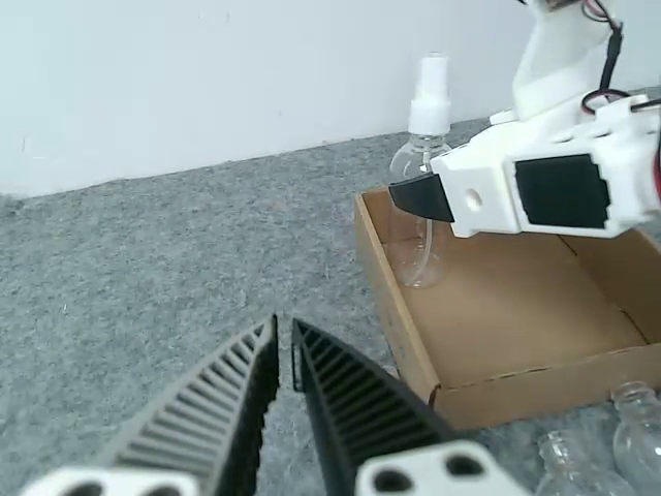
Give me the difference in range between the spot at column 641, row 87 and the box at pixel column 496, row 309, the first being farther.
269 millimetres.
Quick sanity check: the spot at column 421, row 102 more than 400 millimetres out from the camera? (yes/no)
No.
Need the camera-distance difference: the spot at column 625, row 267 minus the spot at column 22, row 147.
-197 millimetres.
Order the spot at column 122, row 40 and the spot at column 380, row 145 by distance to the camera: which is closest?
The spot at column 122, row 40.
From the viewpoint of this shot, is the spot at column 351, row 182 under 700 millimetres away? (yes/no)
Yes.
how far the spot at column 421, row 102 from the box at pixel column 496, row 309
174 millimetres.
